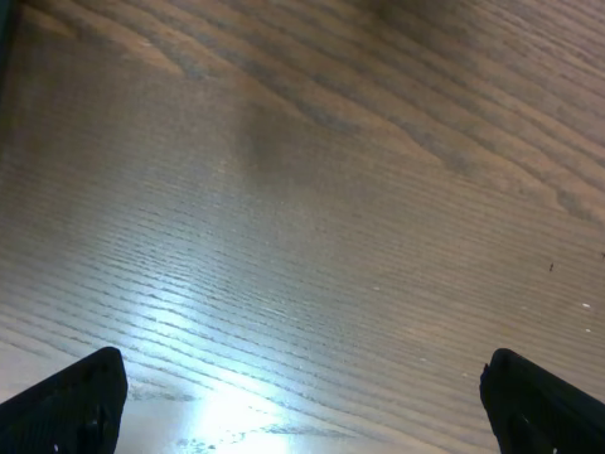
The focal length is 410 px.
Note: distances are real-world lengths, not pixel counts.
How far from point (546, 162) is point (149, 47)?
0.248 m

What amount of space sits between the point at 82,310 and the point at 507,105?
11.16 inches

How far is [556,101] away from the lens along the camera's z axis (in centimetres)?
25.3

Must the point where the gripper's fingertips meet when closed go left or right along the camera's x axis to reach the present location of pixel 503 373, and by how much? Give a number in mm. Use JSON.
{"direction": "right", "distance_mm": 44}

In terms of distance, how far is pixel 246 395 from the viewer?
25.5 cm

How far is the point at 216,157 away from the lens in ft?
0.774

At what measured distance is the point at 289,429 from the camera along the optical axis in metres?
0.261

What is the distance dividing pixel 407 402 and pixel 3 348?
0.820 ft

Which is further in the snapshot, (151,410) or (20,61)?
(151,410)

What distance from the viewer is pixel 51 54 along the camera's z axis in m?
0.220

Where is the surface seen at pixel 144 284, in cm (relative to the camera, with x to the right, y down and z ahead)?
(-9.3, 3.4, 24.0)

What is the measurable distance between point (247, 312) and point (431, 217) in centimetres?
12.7

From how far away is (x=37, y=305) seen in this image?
0.772ft

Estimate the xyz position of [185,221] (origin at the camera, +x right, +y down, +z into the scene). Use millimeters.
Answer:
(-68, -3, 238)

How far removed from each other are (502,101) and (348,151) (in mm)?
101

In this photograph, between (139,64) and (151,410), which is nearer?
(139,64)

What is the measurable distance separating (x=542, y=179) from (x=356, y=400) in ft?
0.605

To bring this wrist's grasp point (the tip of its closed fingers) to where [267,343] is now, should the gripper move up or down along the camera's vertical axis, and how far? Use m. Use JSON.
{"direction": "down", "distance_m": 0.038}

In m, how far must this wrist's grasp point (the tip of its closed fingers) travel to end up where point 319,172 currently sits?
0.163

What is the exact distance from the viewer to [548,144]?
10.08 inches

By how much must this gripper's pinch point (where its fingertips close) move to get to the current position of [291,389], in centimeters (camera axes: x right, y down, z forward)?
(-0.6, 6.8, 16.3)

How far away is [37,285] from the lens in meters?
0.234

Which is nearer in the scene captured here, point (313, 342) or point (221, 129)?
point (221, 129)

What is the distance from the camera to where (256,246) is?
0.802 ft

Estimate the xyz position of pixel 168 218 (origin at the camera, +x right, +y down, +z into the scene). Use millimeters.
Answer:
(-78, -5, 237)
